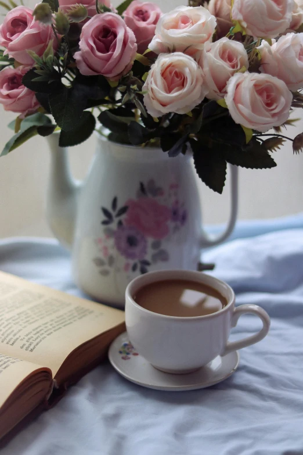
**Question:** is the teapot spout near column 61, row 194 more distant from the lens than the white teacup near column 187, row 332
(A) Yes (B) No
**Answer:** A

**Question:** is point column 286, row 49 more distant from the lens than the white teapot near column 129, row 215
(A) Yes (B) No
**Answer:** B

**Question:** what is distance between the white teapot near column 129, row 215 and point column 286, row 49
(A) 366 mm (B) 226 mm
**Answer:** B

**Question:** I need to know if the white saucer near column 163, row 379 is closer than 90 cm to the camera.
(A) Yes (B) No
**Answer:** A

